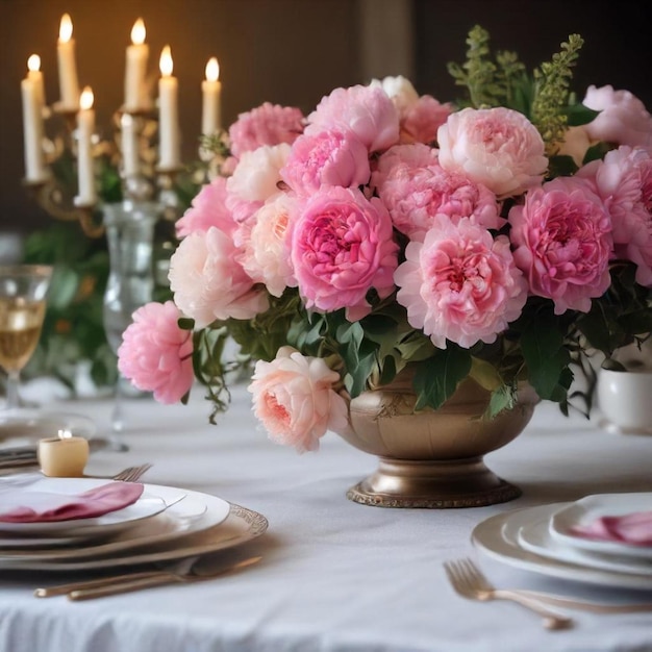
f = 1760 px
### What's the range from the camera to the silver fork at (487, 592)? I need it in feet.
5.0 feet

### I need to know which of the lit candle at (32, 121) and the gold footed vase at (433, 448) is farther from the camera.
the lit candle

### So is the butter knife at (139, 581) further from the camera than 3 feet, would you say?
yep

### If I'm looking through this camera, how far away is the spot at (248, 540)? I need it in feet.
5.4 feet

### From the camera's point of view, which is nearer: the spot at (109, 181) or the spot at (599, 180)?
the spot at (599, 180)

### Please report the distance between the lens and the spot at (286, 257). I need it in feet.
5.6 feet

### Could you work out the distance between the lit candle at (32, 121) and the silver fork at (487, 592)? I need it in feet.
5.0 feet

